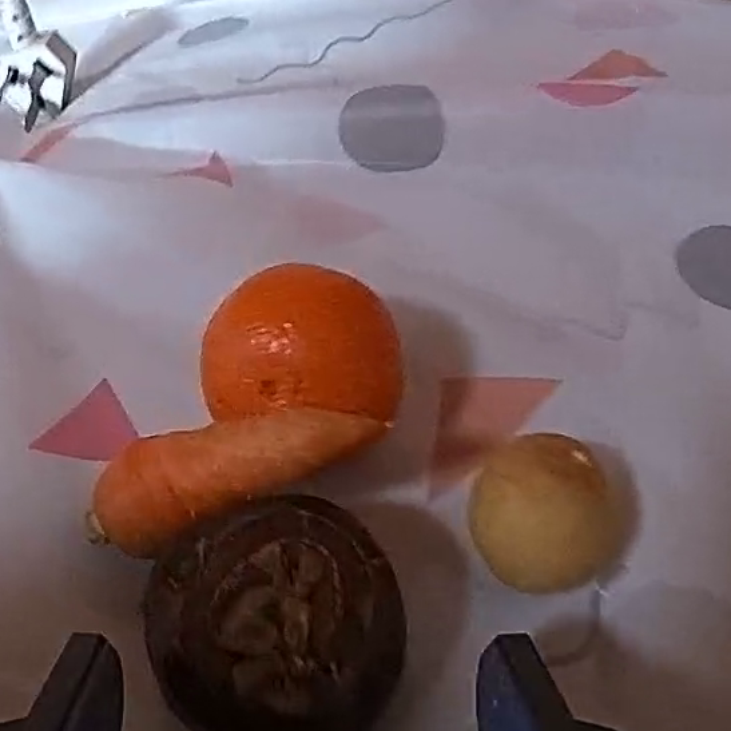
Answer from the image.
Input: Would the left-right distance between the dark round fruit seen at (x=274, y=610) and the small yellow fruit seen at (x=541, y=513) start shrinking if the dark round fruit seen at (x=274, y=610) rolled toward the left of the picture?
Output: No
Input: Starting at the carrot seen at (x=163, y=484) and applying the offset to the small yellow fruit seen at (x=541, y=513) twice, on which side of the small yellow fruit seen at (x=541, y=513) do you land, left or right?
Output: Right
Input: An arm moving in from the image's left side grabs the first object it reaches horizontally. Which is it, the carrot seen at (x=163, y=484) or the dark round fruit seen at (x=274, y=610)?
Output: The carrot
